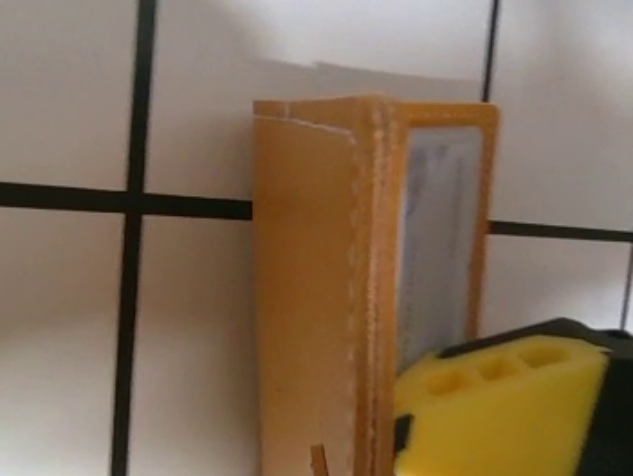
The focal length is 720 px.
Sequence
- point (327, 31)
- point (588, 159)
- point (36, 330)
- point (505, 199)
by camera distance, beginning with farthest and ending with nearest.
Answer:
point (588, 159) → point (505, 199) → point (327, 31) → point (36, 330)

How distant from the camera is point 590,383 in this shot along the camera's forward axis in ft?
0.513

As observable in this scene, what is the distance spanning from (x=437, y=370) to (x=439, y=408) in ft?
0.052

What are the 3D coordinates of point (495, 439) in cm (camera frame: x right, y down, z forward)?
(4.0, 4.5, 15.6)

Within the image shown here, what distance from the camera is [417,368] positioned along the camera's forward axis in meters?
0.171

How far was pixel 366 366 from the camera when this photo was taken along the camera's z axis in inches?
2.65

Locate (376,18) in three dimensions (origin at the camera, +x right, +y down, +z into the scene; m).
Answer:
(0.014, -0.050, 0.165)

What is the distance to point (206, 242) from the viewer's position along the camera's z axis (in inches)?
5.57

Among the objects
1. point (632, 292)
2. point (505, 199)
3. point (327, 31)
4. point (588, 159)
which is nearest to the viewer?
point (327, 31)

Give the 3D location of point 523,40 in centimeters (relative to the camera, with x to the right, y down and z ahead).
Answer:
(5.9, -5.6, 20.3)

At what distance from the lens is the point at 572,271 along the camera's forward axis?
0.235 metres

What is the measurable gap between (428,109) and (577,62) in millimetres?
76

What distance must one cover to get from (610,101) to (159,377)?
17.9 cm

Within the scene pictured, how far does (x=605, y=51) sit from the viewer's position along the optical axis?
0.763 ft

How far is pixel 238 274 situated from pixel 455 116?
0.072m

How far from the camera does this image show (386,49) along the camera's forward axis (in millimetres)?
168

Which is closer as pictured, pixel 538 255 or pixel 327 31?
pixel 327 31

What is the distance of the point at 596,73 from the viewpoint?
9.05 inches

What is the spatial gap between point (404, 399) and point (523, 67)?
0.343ft

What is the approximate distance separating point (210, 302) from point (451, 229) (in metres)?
0.073

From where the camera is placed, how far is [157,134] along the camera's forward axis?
0.132 metres

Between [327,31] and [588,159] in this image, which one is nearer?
[327,31]

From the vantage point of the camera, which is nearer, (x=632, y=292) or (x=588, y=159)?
(x=588, y=159)
